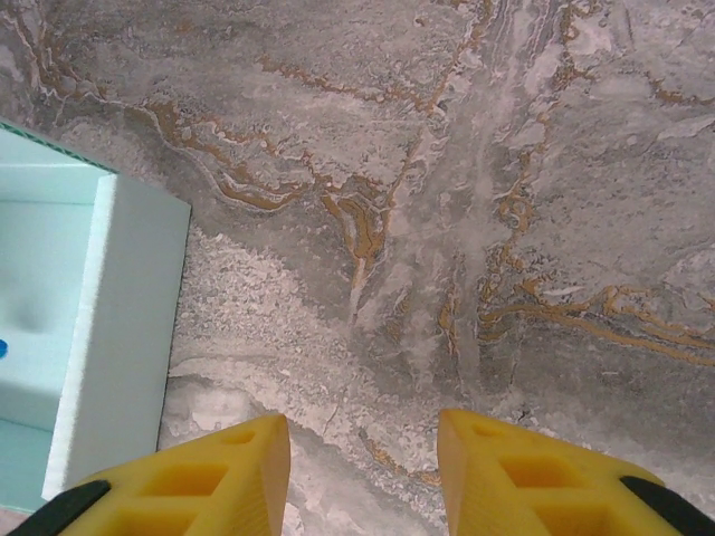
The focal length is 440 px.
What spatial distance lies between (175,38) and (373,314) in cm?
14.9

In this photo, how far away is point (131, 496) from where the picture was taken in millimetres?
61

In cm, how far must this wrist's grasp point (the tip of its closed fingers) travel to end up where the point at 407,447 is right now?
5.1

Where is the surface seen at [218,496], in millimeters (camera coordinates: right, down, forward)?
(-20, 32, 61)

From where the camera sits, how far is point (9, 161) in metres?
0.145

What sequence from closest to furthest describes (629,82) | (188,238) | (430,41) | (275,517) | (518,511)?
(518,511), (275,517), (629,82), (430,41), (188,238)

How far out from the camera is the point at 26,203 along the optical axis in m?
0.201

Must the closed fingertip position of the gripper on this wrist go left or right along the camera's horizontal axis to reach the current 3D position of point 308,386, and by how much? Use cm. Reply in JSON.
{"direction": "left", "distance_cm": 1.8}

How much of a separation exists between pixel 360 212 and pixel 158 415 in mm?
109

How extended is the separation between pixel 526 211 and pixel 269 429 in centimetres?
9.9

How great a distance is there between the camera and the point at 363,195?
0.500 ft

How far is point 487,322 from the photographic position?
0.442 feet

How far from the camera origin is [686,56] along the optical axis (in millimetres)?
127

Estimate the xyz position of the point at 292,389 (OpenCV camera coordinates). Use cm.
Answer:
(-2.3, 4.2, 15.2)

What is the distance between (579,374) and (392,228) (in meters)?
0.072

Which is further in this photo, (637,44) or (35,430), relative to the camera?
(35,430)

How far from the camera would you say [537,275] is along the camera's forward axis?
0.132 m

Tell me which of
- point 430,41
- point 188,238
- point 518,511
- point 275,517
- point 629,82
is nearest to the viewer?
point 518,511

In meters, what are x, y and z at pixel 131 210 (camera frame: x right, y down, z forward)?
(-0.074, -0.019, 0.142)

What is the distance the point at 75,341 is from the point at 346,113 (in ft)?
0.382

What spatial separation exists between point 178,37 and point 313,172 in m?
0.094

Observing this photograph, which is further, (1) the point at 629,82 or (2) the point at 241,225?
(2) the point at 241,225

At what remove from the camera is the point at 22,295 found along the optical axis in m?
0.195

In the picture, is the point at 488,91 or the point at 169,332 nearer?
the point at 488,91

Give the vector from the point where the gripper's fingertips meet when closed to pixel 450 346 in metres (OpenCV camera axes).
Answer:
(0.028, -0.011, 0.044)

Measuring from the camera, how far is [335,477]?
0.144m

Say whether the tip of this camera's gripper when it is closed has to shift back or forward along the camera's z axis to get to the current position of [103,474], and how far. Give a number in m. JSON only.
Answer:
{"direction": "back", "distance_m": 0.025}
